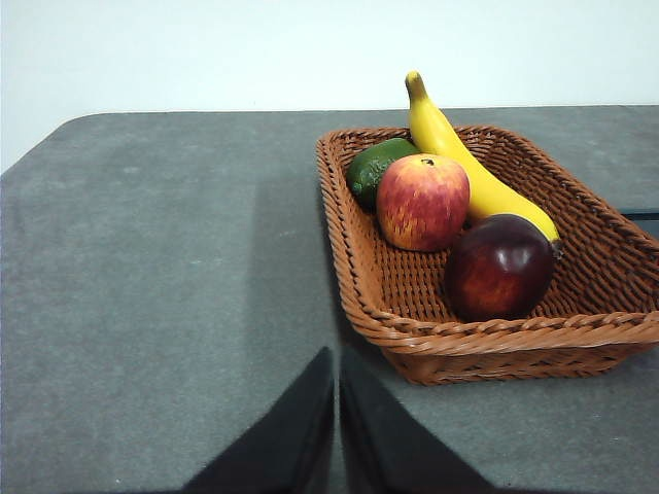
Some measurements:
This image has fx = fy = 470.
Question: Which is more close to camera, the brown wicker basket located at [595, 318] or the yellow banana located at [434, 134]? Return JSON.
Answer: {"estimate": "brown wicker basket"}

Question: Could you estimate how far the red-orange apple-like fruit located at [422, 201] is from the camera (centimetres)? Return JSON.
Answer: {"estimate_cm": 32.9}

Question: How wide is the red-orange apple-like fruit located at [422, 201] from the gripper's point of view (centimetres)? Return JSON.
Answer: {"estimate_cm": 6.5}

